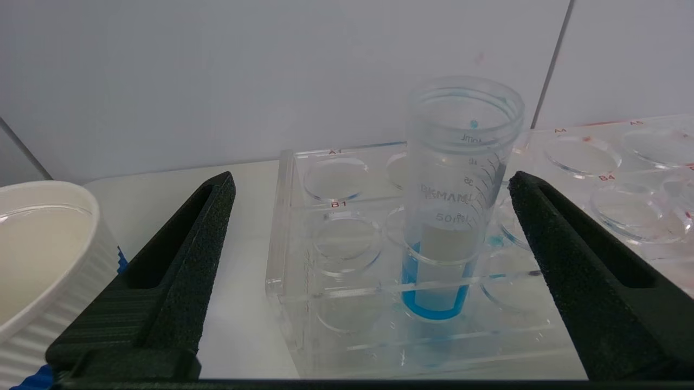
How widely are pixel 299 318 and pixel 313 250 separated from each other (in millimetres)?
39

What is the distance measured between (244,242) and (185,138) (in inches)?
3.99

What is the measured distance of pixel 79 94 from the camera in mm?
243

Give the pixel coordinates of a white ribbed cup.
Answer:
[43,255]

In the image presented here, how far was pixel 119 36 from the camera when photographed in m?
0.220

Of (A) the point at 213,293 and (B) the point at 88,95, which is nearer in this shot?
(A) the point at 213,293

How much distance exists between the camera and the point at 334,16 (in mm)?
219

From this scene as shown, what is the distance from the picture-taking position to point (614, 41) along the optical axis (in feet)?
0.793

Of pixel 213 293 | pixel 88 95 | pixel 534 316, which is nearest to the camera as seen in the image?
pixel 534 316

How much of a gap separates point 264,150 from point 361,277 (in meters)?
0.148

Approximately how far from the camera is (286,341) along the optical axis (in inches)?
6.77

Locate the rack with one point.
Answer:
(281, 239)

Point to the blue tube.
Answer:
(456, 178)

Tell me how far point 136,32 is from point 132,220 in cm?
13.0

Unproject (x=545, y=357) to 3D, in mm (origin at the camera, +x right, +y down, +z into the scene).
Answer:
(93, 76, 160)

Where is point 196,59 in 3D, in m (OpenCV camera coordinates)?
(-0.098, -0.089, 0.232)

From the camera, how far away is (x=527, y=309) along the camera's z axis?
0.168m

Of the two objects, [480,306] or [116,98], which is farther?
[116,98]

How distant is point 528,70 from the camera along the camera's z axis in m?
0.250

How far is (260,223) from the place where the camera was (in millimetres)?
249
